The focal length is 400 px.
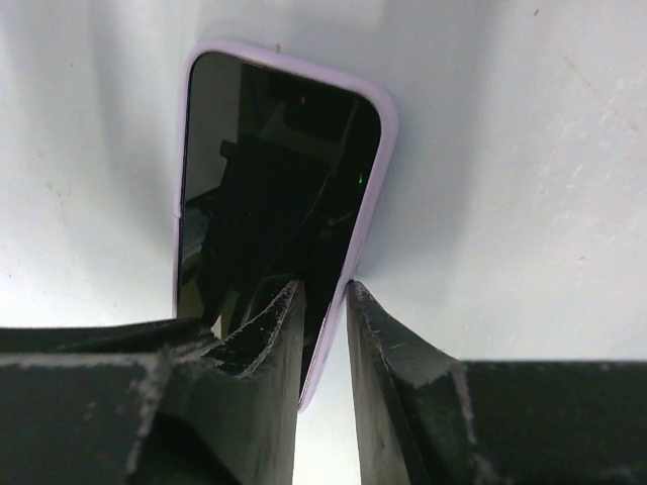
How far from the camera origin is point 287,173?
0.142m

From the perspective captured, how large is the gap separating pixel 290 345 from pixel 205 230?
9.3 centimetres

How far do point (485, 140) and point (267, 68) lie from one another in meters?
0.075

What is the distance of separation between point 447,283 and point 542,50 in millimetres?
80

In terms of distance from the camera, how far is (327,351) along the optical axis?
170 mm

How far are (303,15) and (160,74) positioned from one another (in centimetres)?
6.7

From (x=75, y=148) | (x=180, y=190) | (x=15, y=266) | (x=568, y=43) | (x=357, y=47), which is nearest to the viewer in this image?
(x=568, y=43)

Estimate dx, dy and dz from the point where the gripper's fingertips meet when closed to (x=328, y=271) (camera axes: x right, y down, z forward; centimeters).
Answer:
(0.3, -0.4, 0.1)

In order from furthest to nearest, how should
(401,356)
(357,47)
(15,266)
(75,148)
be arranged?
(15,266) → (75,148) → (357,47) → (401,356)

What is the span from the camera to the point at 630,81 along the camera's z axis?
4.11 inches

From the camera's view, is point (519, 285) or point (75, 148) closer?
point (519, 285)

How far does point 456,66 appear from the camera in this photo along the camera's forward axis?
0.389 ft

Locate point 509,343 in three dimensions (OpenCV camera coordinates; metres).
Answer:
(0.070, 0.039, 0.147)

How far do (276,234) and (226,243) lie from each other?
25mm

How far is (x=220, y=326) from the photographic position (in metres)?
0.183

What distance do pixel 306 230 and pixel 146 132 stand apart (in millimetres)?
88

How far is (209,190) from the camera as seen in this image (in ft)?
0.519

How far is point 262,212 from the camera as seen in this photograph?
0.152m

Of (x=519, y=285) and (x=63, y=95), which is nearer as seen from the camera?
(x=519, y=285)

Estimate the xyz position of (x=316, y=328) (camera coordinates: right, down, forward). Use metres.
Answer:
(-0.003, 0.037, 0.162)

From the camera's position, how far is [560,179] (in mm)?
119

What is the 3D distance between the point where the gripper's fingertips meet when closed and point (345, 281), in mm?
9

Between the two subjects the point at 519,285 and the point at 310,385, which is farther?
the point at 310,385

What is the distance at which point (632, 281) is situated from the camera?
123 mm

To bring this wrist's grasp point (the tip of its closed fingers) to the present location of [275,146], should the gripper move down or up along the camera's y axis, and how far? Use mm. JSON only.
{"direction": "up", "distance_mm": 50}

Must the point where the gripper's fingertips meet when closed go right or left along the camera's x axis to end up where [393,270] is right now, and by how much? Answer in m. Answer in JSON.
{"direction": "right", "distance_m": 0.028}

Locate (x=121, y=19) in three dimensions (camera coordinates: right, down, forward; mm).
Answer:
(-81, -87, 157)
